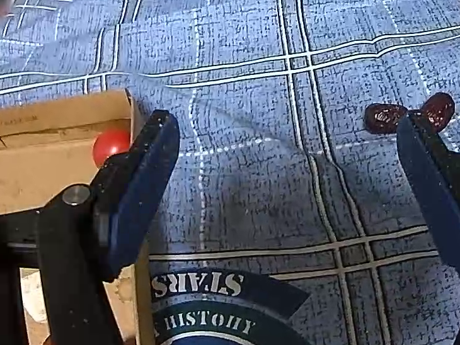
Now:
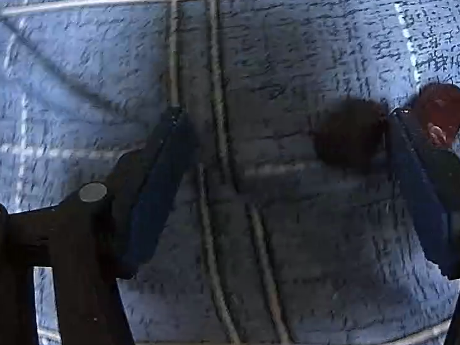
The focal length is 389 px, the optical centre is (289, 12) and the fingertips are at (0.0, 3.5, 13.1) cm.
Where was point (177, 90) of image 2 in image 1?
[297, 115]
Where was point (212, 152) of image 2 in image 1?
[318, 141]
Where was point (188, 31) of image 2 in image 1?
[300, 87]
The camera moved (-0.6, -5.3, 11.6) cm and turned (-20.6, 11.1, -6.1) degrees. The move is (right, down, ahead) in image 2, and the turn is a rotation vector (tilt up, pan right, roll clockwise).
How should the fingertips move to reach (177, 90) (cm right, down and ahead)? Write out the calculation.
In image 1: (297, 115)
Lens distortion: small
Corrected for the turn = (297, 115) rotated by (20.6, -11.1, 6.1) degrees = (218, -31)
Shift in y = -31 - 90 = -121 px
Pixels from centre = -31 - 12 = -43 px
Depth = (focal length * move down - pixels from centre * move ahead) / shift = (389 * (-5.3) - (-43) * 11.6) / (-121) = (-2061.7 - (-498.8)) / (-121) = -1562.9 / (-121) = 12.9 cm
Right of the camera: about -3.9 cm
Down from the camera: about 2.7 cm
From the fingertips = (right, down, depth) - fingertips = (-3.9, 2.7, 12.9) - (0.0, 3.5, 13.1) = (-3.9, -0.8, -0.2) cm
Would the fingertips close on that exact spot? maybe
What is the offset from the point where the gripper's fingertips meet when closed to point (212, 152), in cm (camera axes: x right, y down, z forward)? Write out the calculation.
In image 1: (318, 141)
Lens distortion: large, but it mostly cancels out here
Corrected for the turn = (318, 141) rotated by (20.6, -11.1, 6.1) degrees = (236, -5)
Shift in y = -5 - 152 = -157 px
Pixels from centre = -5 - 12 = -17 px
Depth = (focal length * move down - pixels from centre * move ahead) / shift = (389 * (-5.3) - (-17) * 11.6) / (-157) = (-2061.7 - (-197.2)) / (-157) = -1864.5 / (-157) = 11.9 cm
Right of the camera: about -2.5 cm
Down from the camera: about 4.5 cm
From the fingertips = (right, down, depth) - fingertips = (-2.5, 4.5, 11.9) - (0.0, 3.5, 13.1) = (-2.5, 1.0, -1.2) cm
Would the fingertips close on that exact spot? maybe
